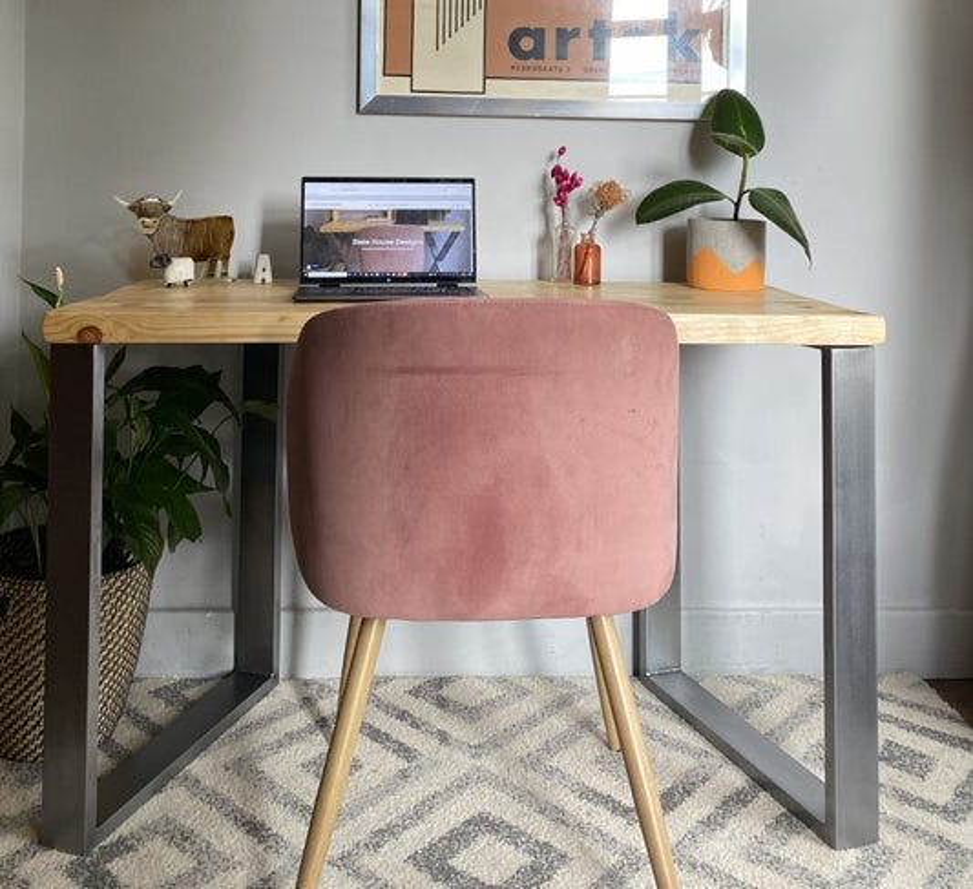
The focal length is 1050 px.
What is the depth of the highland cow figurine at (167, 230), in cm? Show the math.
Edges: (114, 199), (234, 222)
True span ≈ 22.4 cm
Span in pixels = sqrt((234 - 114)^2 + (222 - 199)^2) = 122 px
Distance = focal length * true span / span in pixels = 1050 * 22.4 / 122 = 192.8 cm
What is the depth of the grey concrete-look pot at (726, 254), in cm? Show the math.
Edges: (686, 254), (765, 254)
True span ≈ 14.4 cm
Span in pixels = 765 - 686 = 79 px
Distance = focal length * true span / span in pixels = 1050 * 14.4 / 79 = 191.4 cm
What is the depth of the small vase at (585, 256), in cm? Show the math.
Edges: (587, 233), (587, 286)
True span ≈ 10.2 cm
Span in pixels = 286 - 233 = 53 px
Distance = focal length * true span / span in pixels = 1050 * 10.2 / 53 = 202.1 cm
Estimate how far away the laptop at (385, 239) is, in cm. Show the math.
Edges: (299, 239), (477, 239)
True span ≈ 31.9 cm
Span in pixels = 477 - 299 = 178 px
Distance = focal length * true span / span in pixels = 1050 * 31.9 / 178 = 188.2 cm
